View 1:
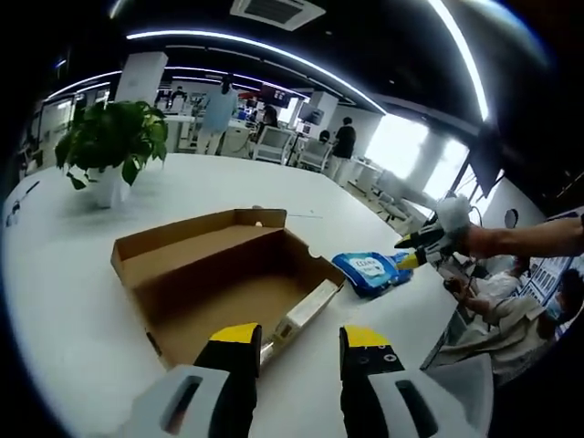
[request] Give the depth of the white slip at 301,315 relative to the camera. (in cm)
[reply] It's about 25.0 cm away.
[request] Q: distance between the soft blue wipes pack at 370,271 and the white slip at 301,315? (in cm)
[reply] Somewhere around 25.2 cm.
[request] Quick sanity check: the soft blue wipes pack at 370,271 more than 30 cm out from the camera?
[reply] Yes
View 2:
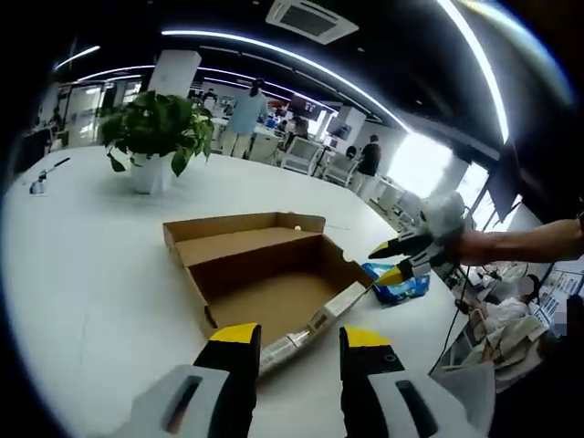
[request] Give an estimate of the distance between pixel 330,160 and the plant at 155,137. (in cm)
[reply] Just about 313.7 cm.
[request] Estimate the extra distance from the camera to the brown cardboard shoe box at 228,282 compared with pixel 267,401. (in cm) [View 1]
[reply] Something like 13.4 cm.
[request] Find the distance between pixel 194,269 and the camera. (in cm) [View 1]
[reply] 23.2 cm, roughly.
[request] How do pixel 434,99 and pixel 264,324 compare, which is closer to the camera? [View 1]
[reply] Closer: pixel 264,324
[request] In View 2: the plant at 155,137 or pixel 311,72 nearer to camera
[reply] Going with the plant at 155,137.
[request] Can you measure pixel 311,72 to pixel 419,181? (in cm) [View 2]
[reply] Somewhere around 382.2 cm.
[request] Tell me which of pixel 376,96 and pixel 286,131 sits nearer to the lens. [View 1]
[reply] Pixel 286,131 is closer to the camera.
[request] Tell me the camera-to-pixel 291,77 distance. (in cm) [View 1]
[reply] That's 412.0 cm.
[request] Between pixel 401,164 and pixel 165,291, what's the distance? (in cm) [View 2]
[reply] 543.2 cm or so.
